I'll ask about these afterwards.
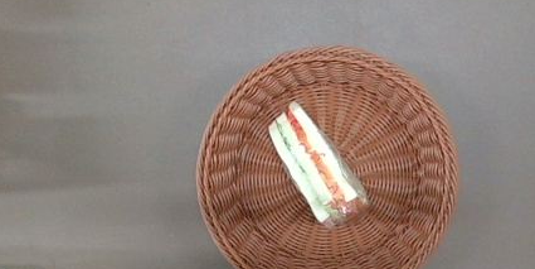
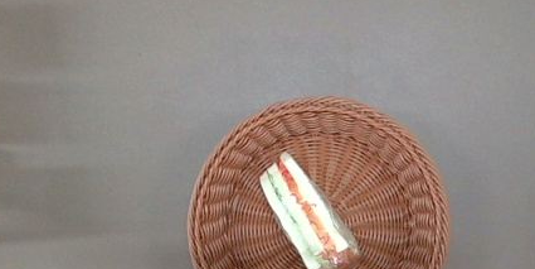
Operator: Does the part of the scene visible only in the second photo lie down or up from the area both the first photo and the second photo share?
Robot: Up.
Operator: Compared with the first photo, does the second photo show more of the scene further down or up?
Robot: Up.
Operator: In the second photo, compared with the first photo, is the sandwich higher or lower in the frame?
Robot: Lower.
